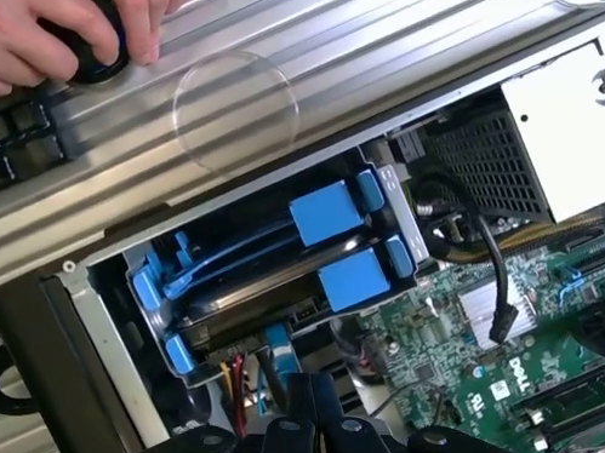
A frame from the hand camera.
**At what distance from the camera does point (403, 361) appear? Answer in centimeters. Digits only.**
36.1

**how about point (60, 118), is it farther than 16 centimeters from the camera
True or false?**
True

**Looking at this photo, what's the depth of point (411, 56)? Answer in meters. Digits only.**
0.364

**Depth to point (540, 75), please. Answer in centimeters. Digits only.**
19.7

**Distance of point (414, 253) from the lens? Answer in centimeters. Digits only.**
21.1

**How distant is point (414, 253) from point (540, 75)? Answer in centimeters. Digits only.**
8.9

